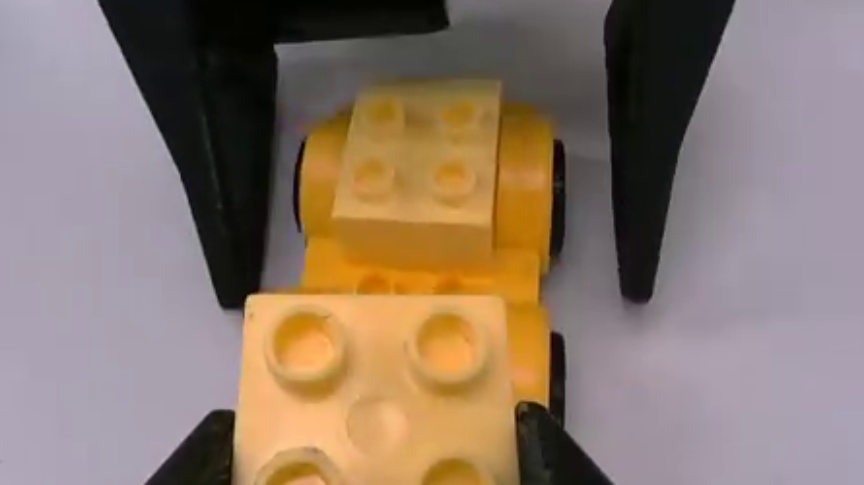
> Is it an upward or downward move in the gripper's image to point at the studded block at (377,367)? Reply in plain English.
Up, toward the studded block at (377,367).
